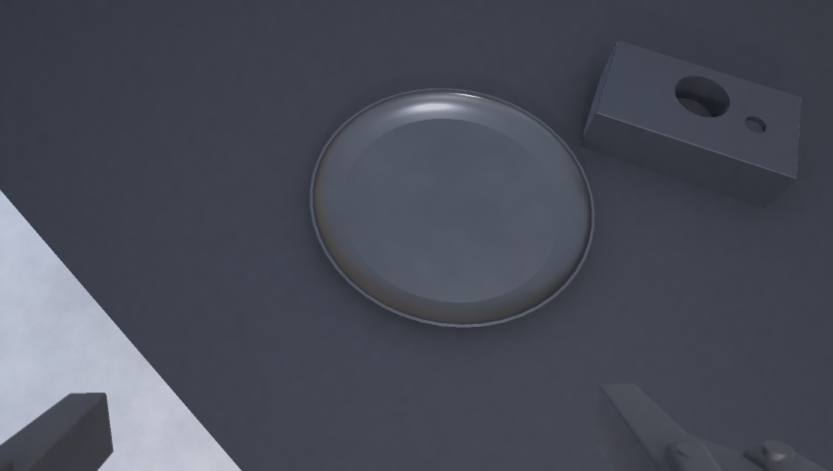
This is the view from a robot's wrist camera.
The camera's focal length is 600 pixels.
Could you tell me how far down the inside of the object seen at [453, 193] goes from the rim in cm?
1

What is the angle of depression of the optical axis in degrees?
60

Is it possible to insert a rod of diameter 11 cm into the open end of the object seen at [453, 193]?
yes

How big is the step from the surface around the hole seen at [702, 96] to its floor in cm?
2

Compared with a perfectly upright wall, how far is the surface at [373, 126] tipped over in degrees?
69

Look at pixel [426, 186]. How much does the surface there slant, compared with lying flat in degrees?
0

